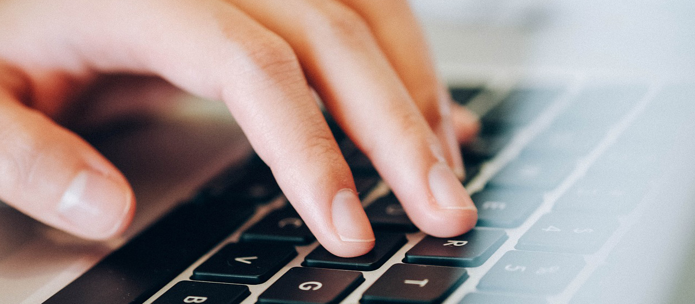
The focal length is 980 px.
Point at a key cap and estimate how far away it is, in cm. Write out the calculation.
Location: (531, 272)
Edges: (480, 279), (583, 266)
Apparent size = sqrt((583 - 480)^2 + (279 - 266)^2) = 104 px
Real size ≈ 1.6 cm
Distance = focal length * real size / apparent size = 980 * 1.6 / 104 = 15.1 cm
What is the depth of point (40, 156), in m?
0.18
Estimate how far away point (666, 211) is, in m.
0.17
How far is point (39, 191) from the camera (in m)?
0.18
